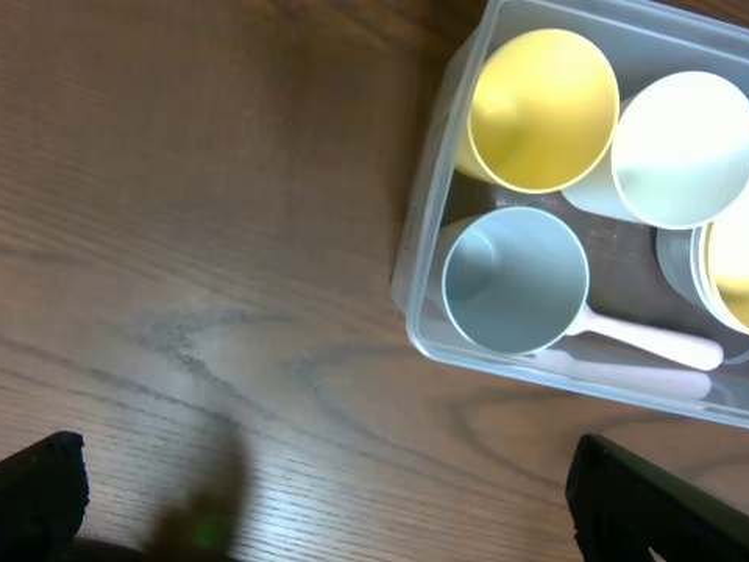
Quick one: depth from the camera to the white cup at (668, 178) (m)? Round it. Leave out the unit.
0.27

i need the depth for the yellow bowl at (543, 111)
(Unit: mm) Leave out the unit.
290

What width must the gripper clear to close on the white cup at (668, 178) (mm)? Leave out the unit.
71

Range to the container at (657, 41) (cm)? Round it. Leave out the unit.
25

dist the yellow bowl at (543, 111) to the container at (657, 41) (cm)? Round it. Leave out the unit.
6

